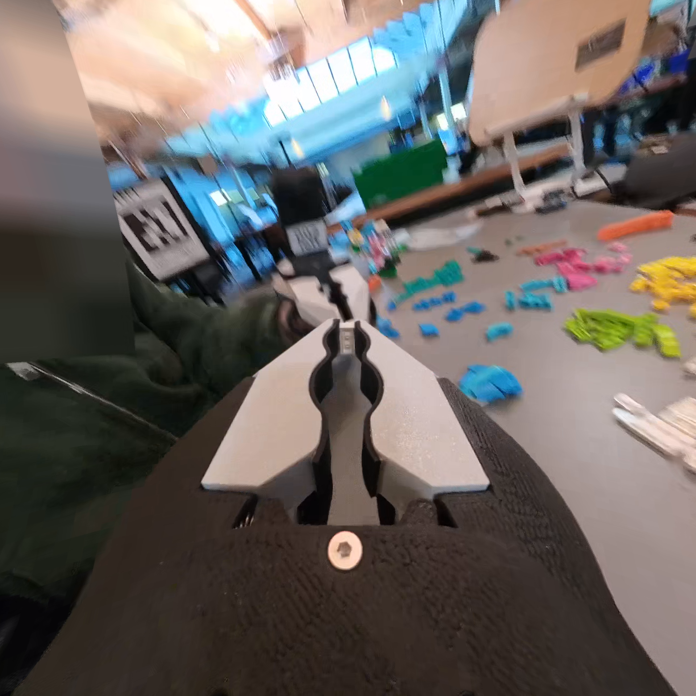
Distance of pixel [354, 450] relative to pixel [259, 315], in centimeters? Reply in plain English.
~21.4 cm

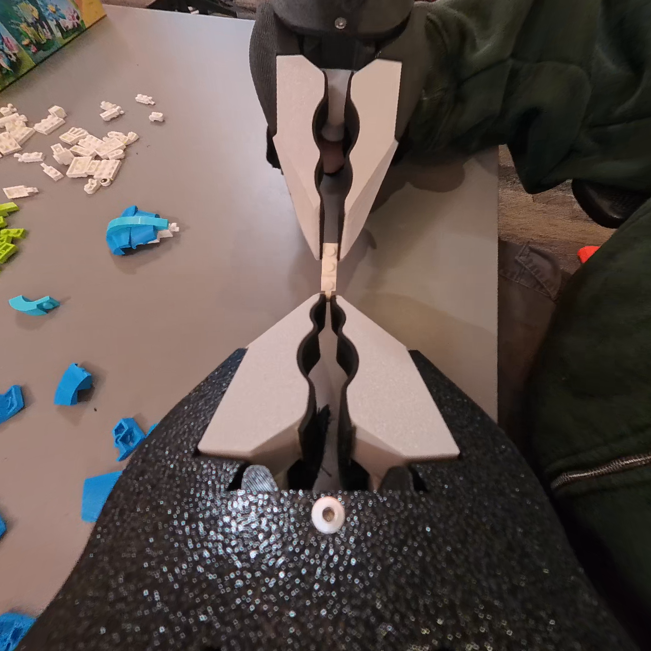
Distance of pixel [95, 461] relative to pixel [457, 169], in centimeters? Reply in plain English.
~34.3 cm

